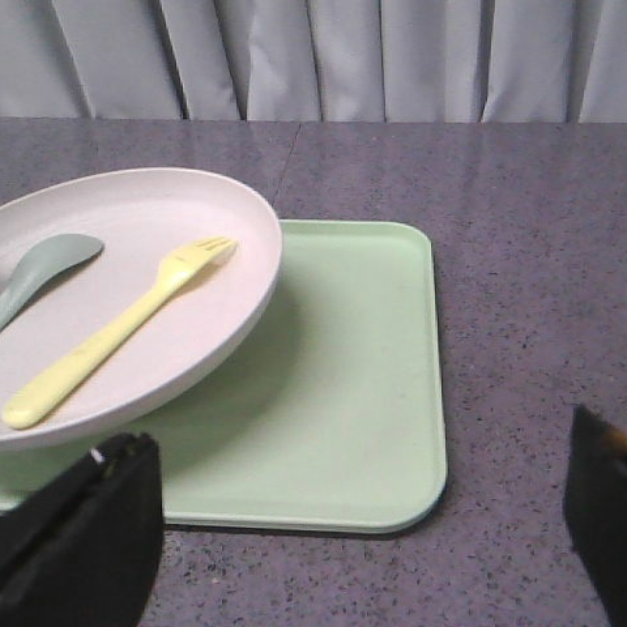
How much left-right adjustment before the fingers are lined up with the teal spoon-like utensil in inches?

Roughly 8 in to the left.

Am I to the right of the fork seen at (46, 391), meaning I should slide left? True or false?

true

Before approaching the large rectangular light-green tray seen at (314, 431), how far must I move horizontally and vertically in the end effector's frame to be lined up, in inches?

You'd move 1 in to the left and 5 in down.

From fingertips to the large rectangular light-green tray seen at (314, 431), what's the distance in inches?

The gap is 9 in.

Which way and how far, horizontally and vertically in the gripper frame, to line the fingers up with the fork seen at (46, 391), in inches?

The sideways and vertical offset from the gripper's axis to the fork seen at (46, 391) is 7 in to the left and 4 in down.

